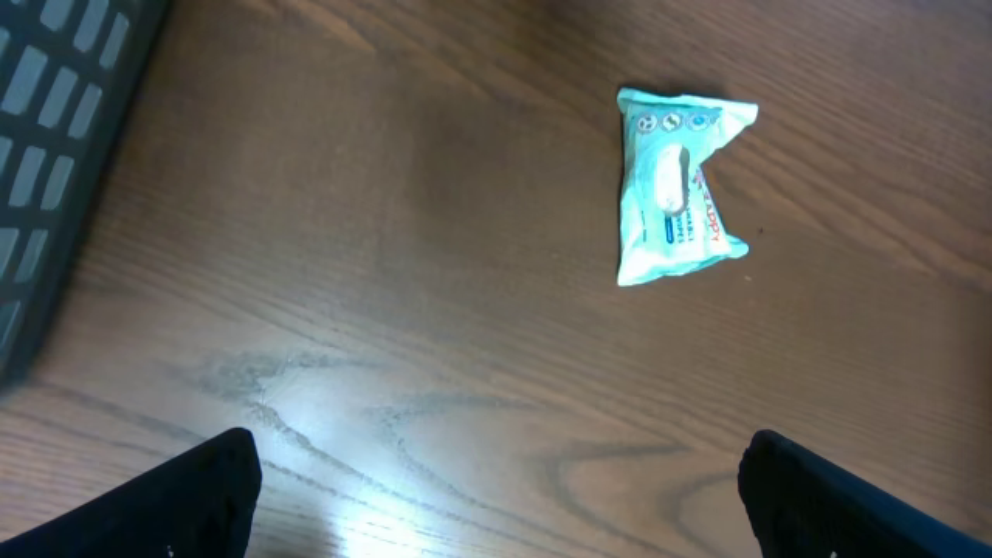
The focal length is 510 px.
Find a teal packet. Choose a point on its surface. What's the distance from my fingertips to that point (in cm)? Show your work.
Where the fingertips would meet: at (494, 458), depth ~ 9.5 cm
Teal packet: at (676, 241), depth ~ 33.5 cm
Forward = object depth - fingertip depth = 33.5 - 9.5 = 24.0 cm
Right of the fingertips ~ 11.9 cm
Down from the fingertips ~ -6.0 cm
Straight-line distance = sqrt(forward**2 + right**2 + down**2) = sqrt(24.0**2 + 11.9**2 + (-6.0)**2) = 27.5 cm
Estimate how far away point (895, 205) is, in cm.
38.4
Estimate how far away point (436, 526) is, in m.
0.33
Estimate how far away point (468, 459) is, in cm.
32.8
